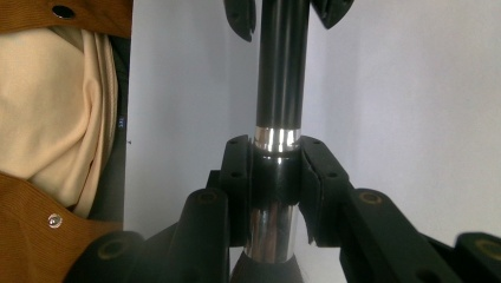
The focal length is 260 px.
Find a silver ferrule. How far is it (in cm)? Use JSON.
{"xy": [273, 139], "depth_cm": 7.6}
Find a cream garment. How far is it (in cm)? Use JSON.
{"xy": [58, 77], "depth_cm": 20.2}
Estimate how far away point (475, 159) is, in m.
0.154
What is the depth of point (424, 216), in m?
0.157
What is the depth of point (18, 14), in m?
0.194
